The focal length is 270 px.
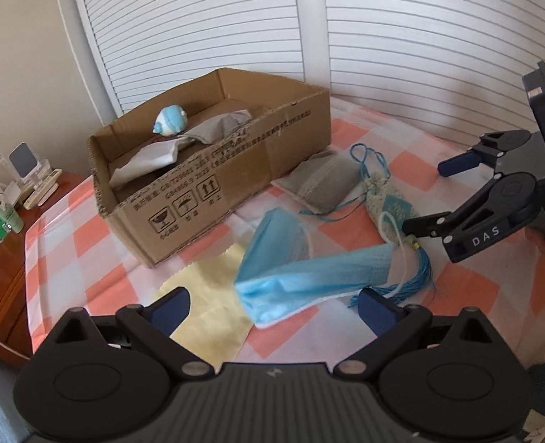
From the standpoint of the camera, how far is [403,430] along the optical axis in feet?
0.113

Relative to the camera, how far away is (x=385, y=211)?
0.213 metres

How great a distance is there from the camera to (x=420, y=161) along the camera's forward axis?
0.887 ft

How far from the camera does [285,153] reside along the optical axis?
0.259 m

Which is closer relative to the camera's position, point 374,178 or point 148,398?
point 148,398

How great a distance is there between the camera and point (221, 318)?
179 millimetres

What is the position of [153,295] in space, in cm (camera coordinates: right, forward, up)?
(-10.3, 20.9, -6.4)

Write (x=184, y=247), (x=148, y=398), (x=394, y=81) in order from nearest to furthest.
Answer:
1. (x=148, y=398)
2. (x=184, y=247)
3. (x=394, y=81)

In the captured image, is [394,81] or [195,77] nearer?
[394,81]

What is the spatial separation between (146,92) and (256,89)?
1.746ft

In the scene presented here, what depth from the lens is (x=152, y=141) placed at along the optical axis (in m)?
0.367

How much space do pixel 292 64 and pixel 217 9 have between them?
209 mm

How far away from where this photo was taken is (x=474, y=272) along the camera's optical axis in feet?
0.567

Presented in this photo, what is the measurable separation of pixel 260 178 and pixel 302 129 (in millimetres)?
66

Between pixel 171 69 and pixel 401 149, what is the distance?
0.609 m

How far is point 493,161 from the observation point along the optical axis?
173 mm

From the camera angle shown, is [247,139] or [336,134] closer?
[247,139]

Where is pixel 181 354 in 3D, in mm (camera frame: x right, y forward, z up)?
(-25, 63, -36)

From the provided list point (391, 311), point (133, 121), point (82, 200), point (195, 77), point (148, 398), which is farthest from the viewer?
point (195, 77)

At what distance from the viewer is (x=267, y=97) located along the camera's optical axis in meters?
0.347

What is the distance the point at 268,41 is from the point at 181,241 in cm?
44.5

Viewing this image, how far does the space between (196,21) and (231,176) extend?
1.606ft

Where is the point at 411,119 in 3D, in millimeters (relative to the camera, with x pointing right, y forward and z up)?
(253, 414, 188)
